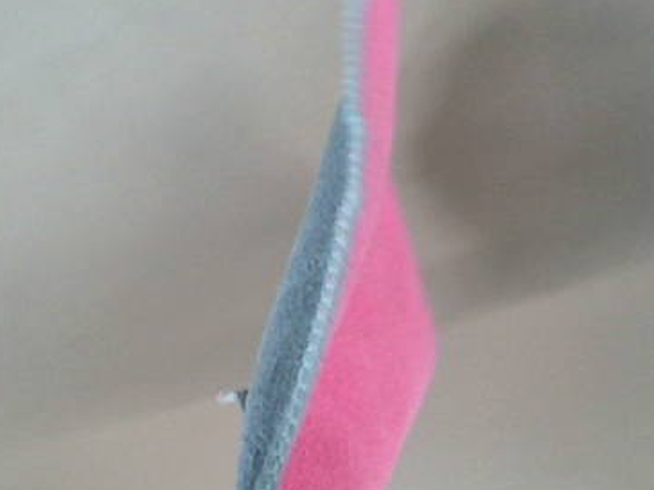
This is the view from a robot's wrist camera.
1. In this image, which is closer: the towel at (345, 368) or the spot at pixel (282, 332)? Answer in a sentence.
The spot at pixel (282, 332) is in front.
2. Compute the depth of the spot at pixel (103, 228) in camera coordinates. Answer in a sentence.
I'd estimate 48.2 centimetres.
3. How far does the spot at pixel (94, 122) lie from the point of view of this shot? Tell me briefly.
Somewhere near 45.5 centimetres.
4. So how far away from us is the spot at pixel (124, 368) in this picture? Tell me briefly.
Around 52.2 centimetres.
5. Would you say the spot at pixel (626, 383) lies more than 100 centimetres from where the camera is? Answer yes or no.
No.
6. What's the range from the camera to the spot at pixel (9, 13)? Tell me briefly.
Looks like 43.4 centimetres.
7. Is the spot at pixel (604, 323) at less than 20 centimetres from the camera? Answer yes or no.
No.
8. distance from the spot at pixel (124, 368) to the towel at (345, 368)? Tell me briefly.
Around 36.9 centimetres, point to point.
